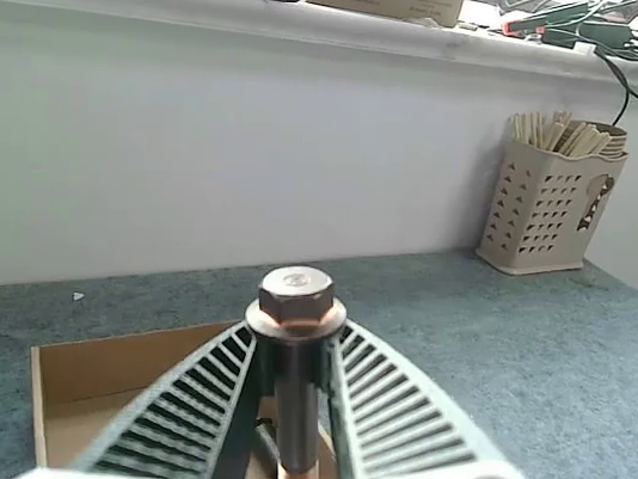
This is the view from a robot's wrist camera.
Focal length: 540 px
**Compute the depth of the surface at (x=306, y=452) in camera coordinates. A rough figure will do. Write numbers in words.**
Thirteen centimetres.

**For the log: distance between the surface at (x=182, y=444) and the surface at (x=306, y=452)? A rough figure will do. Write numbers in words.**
Five centimetres.

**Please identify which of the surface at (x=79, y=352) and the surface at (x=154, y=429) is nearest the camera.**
The surface at (x=154, y=429).

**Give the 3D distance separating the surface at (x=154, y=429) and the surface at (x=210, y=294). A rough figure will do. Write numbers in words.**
Forty-three centimetres.

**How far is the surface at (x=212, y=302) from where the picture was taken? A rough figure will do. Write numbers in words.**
Fifty centimetres.

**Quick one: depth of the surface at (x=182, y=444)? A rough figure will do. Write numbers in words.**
Nine centimetres.

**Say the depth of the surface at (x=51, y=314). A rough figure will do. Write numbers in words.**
Forty-five centimetres.

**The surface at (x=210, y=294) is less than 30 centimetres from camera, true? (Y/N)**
N.

